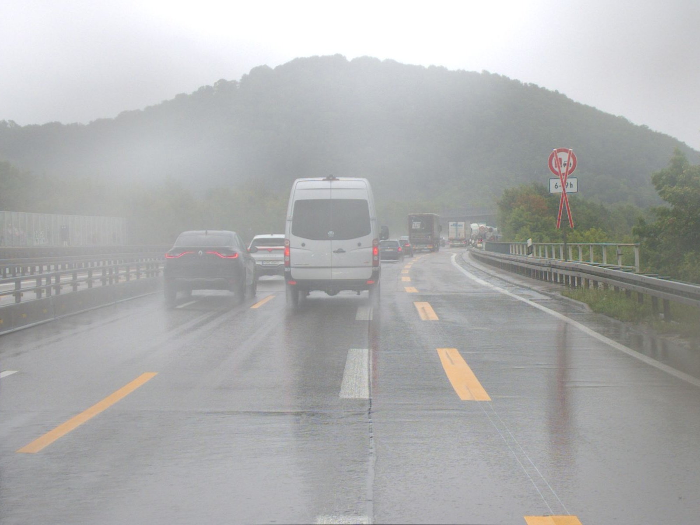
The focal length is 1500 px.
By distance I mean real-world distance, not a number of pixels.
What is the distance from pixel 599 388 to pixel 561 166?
18.6ft

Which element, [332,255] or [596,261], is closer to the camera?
[332,255]

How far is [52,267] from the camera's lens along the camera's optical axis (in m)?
25.6

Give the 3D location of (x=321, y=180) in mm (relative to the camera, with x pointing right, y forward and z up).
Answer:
(-560, 29928, 1638)

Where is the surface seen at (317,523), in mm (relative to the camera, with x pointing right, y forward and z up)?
(-175, 8054, -1392)

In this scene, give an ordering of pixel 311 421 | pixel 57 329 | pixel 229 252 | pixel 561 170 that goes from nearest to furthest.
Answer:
pixel 57 329 → pixel 311 421 → pixel 229 252 → pixel 561 170

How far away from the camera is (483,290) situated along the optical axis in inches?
1509

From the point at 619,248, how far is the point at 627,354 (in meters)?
2.66

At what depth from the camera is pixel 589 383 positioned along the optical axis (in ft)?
125

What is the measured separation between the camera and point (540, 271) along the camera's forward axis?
38.2 metres

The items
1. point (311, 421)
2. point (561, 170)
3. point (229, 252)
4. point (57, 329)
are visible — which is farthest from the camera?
point (561, 170)

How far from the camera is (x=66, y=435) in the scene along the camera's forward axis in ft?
38.1

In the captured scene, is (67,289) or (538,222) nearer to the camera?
(67,289)

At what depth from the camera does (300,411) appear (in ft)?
97.2

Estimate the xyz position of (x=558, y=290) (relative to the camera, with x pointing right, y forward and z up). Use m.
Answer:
(5.31, 38.12, -0.70)

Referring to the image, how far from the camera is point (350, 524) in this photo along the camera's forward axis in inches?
311

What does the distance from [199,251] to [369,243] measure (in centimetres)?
442

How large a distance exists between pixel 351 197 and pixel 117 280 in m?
5.48

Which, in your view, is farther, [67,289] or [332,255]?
[332,255]

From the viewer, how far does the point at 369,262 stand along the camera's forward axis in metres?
29.8

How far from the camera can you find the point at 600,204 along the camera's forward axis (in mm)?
37875

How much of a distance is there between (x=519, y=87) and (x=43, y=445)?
28.5 metres

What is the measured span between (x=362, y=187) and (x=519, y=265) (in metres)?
9.49
